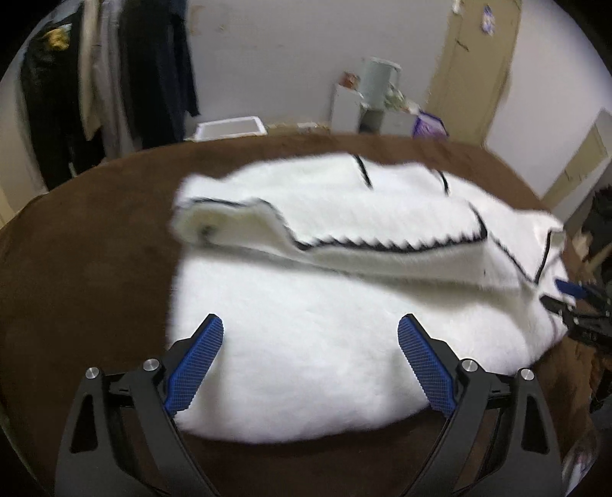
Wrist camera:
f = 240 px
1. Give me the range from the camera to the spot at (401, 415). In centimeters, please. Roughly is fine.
11 cm
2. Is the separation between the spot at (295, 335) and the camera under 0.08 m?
no
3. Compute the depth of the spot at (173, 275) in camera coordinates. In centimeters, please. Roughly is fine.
17 cm
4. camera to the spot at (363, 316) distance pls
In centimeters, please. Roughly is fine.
14 cm
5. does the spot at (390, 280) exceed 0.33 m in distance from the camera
no
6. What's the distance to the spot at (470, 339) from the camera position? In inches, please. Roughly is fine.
5 in
